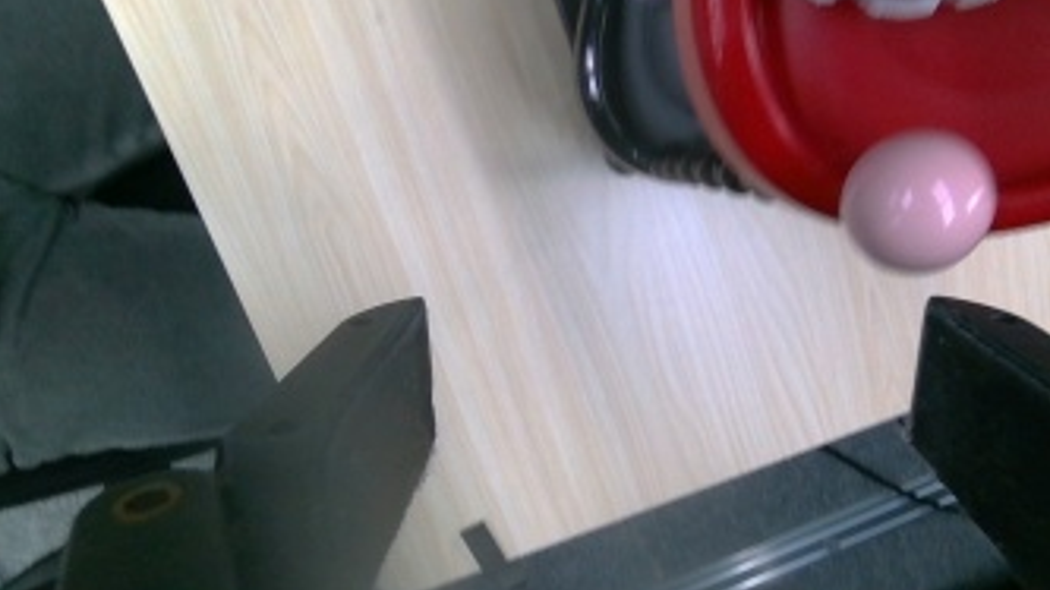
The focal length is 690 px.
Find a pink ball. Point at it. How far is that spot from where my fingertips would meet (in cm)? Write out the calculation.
Where the fingertips would meet: pixel (668, 336), depth ≈ 11.2 cm
Pink ball: pixel (919, 200), depth ≈ 14.2 cm
Ahead = object depth - fingertip depth = 14.2 - 11.2 = 3.0 cm
Right of the fingertips ≈ 5.5 cm
Down from the fingertips ≈ -2.6 cm
Straight-line distance = √(ahead² + right² + down²) = √(3.0² + 5.5² + (-2.6)²) = 6.8 cm
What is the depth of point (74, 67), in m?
0.496
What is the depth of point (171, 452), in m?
0.566
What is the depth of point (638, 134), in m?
0.373
